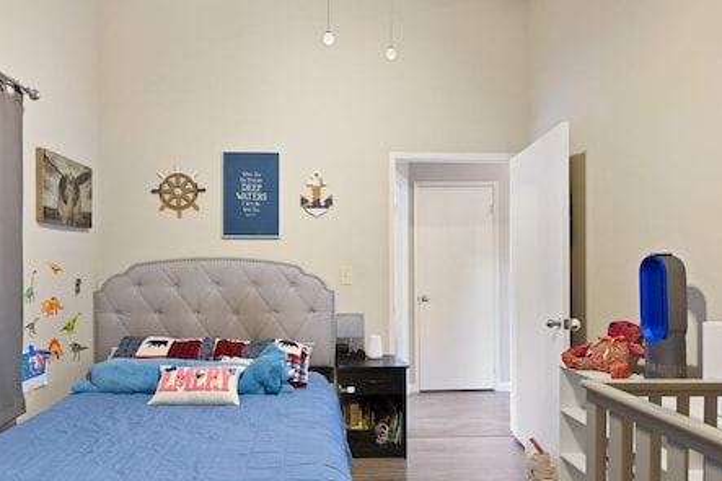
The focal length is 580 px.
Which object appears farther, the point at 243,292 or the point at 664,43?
the point at 243,292

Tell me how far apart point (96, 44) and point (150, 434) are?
271 centimetres

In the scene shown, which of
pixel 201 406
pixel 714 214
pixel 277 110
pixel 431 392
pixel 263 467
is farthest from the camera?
pixel 431 392

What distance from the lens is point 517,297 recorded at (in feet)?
13.0

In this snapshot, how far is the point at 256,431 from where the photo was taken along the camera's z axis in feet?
7.73

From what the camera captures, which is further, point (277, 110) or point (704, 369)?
point (277, 110)

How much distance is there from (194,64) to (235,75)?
0.93 feet

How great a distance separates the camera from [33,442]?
7.04 ft

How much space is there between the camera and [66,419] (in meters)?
2.50

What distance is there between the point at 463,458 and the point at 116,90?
10.8 ft

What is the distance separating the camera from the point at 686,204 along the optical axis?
2.50 meters

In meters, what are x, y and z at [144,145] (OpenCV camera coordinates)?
(-1.46, -0.63, 3.87)

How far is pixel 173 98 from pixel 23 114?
1.25 metres

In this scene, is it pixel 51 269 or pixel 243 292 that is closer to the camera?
pixel 51 269

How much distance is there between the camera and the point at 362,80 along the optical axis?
4050mm

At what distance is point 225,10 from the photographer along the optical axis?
3.95 m

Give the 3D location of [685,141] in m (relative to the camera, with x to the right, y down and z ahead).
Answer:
(1.34, -0.41, 2.52)

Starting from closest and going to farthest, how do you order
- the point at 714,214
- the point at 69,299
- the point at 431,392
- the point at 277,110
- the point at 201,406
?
the point at 714,214 < the point at 201,406 < the point at 69,299 < the point at 277,110 < the point at 431,392

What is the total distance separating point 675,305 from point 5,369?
8.94ft

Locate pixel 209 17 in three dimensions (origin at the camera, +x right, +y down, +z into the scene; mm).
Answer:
(-1026, -1498, 3938)

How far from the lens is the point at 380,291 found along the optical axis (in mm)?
4031

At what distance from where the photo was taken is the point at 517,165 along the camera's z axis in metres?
3.91

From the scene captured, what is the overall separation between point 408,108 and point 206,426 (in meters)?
2.57
